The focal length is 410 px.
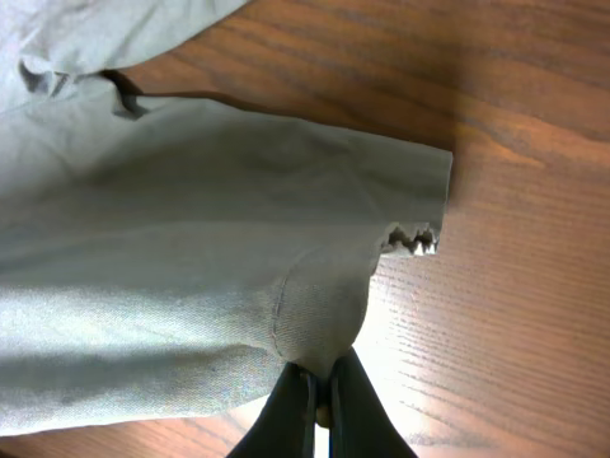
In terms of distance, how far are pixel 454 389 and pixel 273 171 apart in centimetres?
18.5

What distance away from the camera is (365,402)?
6.6 centimetres

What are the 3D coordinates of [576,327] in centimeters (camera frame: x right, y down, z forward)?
(16.2, 5.9, 23.6)

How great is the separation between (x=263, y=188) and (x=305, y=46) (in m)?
0.090

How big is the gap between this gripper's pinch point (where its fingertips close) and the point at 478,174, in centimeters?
18.3

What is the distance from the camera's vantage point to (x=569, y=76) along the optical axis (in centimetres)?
21.2

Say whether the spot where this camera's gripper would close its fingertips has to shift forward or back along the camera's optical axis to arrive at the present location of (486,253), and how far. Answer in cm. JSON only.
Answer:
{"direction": "forward", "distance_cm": 14.8}

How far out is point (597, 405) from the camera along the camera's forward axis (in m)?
0.241

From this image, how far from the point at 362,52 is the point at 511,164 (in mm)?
108

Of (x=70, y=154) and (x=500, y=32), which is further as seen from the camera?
(x=70, y=154)

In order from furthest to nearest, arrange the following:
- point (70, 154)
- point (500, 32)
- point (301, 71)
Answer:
point (70, 154) → point (301, 71) → point (500, 32)

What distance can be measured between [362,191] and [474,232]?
0.234ft

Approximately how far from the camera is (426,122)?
0.238 m

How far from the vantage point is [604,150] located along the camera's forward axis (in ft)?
0.704

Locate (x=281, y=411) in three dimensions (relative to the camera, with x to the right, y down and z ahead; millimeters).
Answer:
(-4, 28, 64)

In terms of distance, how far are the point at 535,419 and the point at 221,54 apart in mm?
307

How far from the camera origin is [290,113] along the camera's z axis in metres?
0.260

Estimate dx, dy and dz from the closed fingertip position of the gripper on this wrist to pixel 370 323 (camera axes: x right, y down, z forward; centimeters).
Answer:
(3.9, 2.8, 17.8)

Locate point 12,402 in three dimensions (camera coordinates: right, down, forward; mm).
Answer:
(-181, 107, 262)

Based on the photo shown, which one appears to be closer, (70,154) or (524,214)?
(524,214)

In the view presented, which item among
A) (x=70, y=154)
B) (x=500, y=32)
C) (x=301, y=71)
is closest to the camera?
(x=500, y=32)

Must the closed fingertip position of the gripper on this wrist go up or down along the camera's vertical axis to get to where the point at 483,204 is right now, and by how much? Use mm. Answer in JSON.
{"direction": "up", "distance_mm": 49}

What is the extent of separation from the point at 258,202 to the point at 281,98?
0.067 metres

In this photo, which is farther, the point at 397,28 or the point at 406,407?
the point at 406,407

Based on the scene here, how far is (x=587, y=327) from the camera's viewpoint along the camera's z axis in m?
0.234

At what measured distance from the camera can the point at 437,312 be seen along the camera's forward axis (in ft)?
0.847

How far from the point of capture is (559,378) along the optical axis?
0.245 m
